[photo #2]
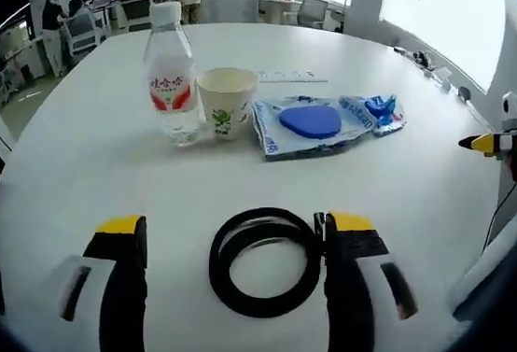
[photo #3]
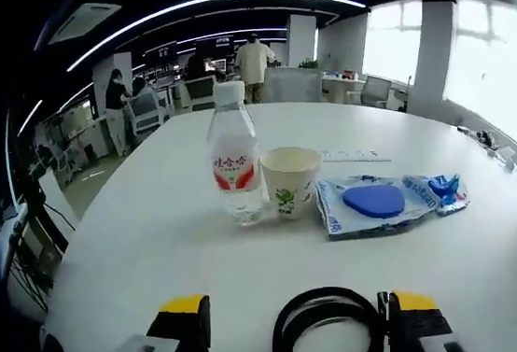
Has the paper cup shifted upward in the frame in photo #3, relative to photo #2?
no
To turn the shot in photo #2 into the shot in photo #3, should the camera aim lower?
no
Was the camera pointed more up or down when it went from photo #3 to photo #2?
down
